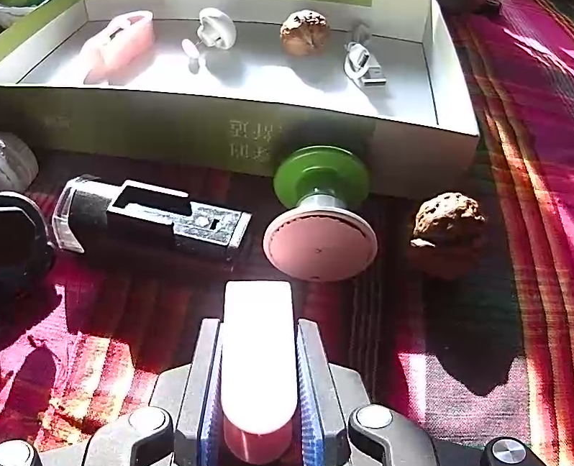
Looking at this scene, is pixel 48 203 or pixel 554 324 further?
pixel 48 203

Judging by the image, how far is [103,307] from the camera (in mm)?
134

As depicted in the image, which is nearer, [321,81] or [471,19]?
[321,81]

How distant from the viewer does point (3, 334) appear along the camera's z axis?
124 millimetres

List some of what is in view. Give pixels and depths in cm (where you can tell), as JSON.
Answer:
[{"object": "pink oblong clip", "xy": [257, 357], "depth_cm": 10.3}, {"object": "walnut", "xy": [303, 32], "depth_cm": 21.9}, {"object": "green-rimmed white box", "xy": [213, 139], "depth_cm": 16.0}, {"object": "white cable", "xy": [362, 63]}]

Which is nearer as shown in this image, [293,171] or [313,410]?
[313,410]

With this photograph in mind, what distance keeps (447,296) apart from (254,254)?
67 mm

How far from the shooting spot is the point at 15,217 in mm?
127

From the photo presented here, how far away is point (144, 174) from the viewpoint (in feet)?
0.568

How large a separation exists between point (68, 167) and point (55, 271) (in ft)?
0.185

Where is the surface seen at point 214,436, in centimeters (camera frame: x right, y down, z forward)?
(-1.4, 4.1, 8.1)

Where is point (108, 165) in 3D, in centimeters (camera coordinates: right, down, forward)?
(-7.6, -2.9, 17.6)

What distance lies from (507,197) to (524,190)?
0.012 meters

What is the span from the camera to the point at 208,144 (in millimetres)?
162

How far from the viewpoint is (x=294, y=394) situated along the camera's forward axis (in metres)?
0.096

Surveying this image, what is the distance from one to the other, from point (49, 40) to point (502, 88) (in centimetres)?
28.4

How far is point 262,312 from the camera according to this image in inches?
4.39

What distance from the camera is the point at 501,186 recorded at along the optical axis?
0.581ft
